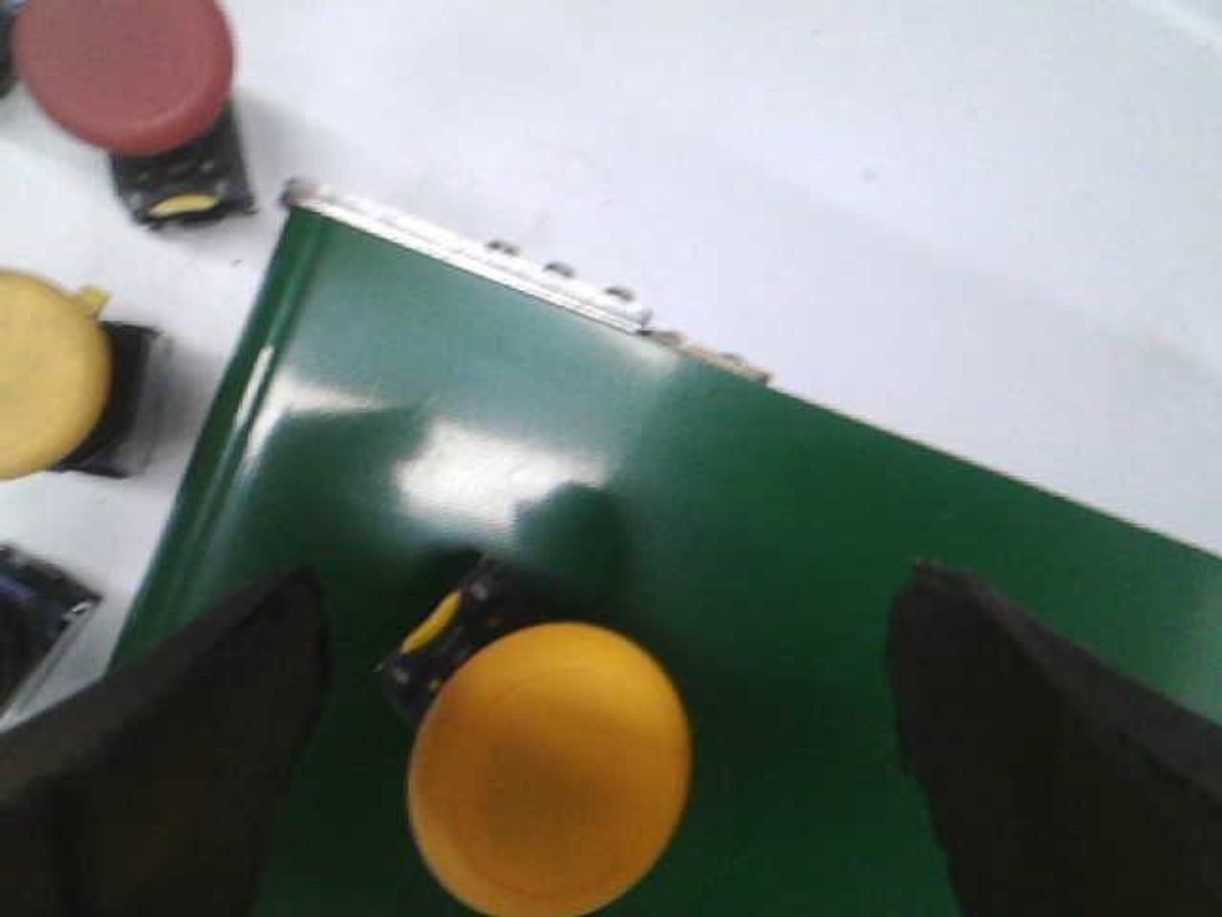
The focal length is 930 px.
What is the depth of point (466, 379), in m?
0.196
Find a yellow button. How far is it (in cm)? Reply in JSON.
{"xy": [548, 768], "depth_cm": 13.4}
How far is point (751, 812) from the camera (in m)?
0.209
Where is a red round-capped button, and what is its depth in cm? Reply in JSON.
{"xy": [134, 75], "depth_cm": 17.7}
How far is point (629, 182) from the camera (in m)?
0.276
